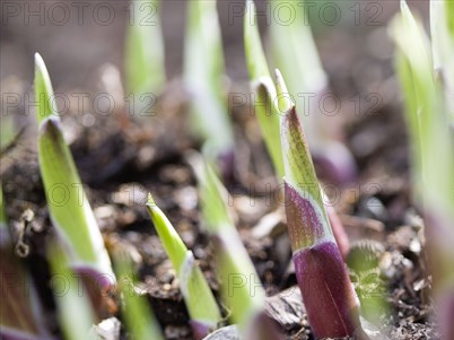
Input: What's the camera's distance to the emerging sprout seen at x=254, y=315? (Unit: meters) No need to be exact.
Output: 0.24 m
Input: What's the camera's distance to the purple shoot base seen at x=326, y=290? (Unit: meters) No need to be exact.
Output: 0.28 m
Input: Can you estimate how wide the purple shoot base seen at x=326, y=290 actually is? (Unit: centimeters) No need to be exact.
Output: 1 cm
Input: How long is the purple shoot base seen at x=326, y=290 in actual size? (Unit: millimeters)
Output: 22 mm
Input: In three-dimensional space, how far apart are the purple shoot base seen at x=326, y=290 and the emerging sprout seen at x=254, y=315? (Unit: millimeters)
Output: 45 mm
